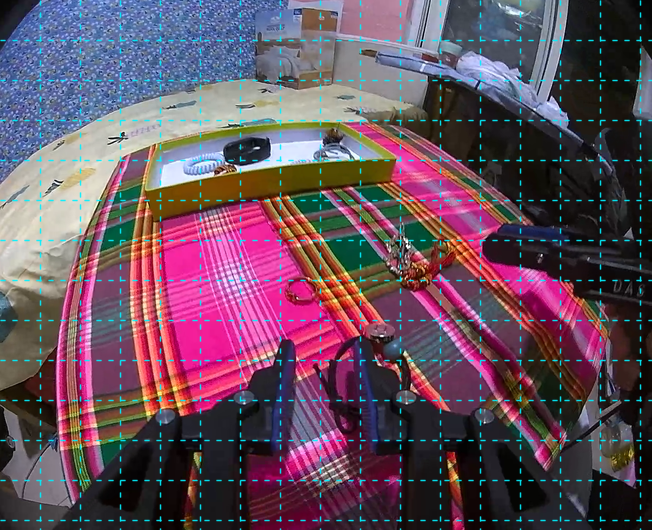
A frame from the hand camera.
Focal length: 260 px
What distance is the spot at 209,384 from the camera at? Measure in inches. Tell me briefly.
I'd say 4.9 inches.
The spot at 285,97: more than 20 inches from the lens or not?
yes
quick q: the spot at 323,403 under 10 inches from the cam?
yes
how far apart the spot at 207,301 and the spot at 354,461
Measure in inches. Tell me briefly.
Best guess: 5.2 inches.
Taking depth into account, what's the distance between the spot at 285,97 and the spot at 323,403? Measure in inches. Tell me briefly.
Roughly 48.6 inches in a straight line.
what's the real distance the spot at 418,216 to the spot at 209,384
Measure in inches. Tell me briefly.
My estimate is 9.7 inches.
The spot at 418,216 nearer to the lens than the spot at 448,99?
yes
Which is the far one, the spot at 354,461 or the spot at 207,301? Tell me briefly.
The spot at 207,301, by depth.
